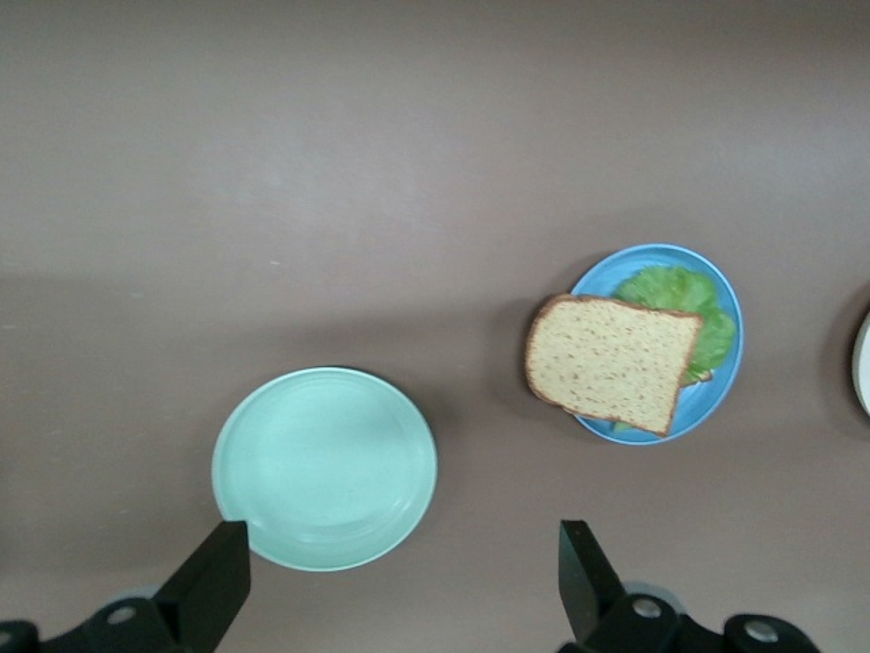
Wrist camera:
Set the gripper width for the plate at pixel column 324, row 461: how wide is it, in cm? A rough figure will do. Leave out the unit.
20
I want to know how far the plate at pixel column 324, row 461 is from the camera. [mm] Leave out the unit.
498
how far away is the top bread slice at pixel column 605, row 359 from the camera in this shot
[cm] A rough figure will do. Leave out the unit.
48
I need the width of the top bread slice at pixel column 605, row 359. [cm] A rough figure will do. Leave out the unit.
14
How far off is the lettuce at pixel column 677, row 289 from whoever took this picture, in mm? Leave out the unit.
504
